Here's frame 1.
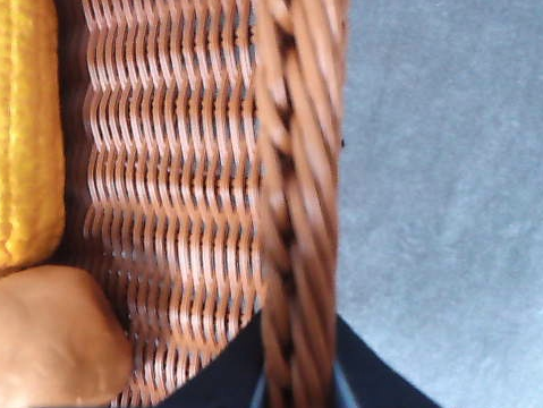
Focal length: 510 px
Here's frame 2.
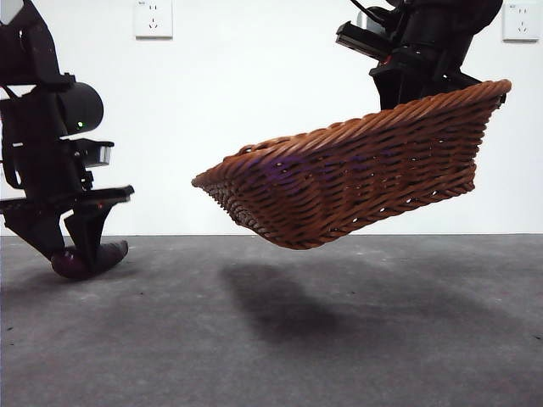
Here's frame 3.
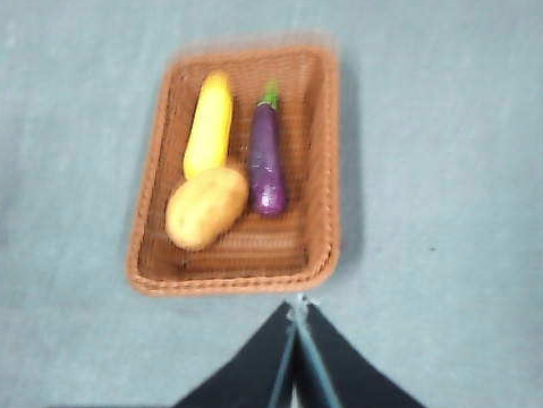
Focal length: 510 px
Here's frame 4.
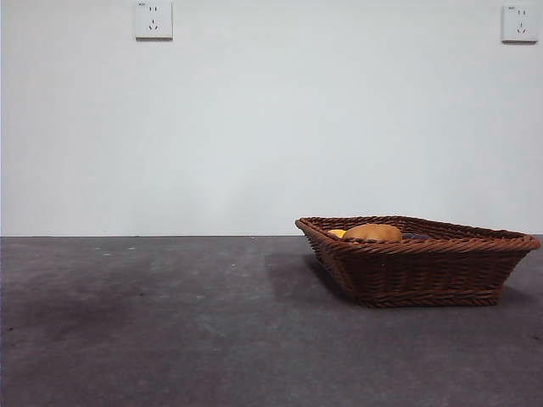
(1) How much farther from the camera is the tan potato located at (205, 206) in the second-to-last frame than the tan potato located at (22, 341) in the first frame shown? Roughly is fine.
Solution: 0.31 m
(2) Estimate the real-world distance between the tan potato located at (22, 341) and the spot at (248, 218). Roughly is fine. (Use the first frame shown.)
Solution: roughly 0.08 m
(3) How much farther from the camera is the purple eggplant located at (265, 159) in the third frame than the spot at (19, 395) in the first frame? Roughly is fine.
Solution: 0.35 m
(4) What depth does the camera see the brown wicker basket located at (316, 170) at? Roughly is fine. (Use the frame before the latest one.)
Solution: roughly 0.50 m
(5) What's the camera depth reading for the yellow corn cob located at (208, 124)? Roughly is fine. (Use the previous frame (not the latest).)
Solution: roughly 0.54 m
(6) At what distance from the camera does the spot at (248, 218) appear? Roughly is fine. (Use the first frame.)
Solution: roughly 0.17 m
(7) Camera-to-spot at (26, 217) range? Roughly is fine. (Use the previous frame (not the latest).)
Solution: roughly 0.59 m
